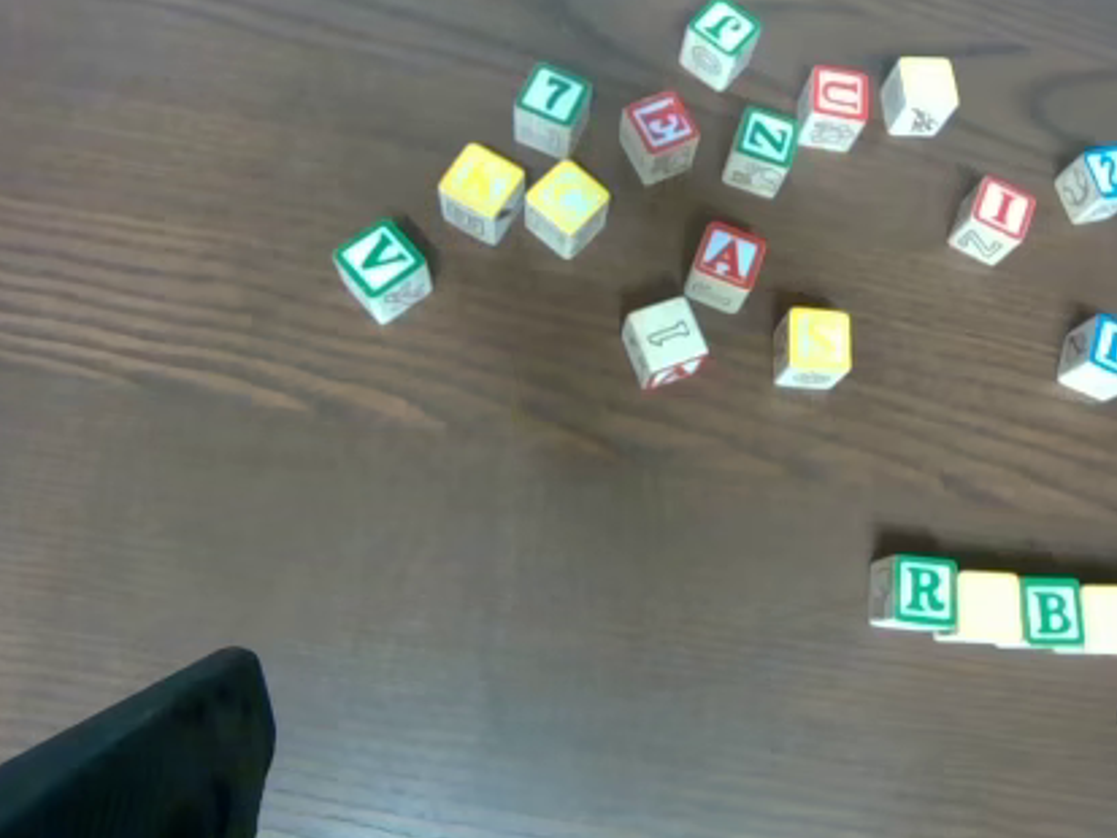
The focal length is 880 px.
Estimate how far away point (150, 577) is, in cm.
36.4
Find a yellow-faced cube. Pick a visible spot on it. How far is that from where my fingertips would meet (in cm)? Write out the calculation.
Where the fingertips would meet: at (681, 701), depth ≈ 9.5 cm
Yellow-faced cube: at (482, 182), depth ≈ 40.9 cm
Forward = object depth − fingertip depth = 40.9 − 9.5 = 31.4 cm
Right of the fingertips ≈ -9.6 cm
Down from the fingertips ≈ -13.1 cm
Straight-line distance = √(forward² + right² + down²) = √(31.4² + (-9.6)² + (-13.1)²) = 35.4 cm
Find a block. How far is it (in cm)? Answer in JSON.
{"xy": [1107, 347], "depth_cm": 44.0}
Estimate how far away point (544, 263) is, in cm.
43.5
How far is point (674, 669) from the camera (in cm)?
39.0
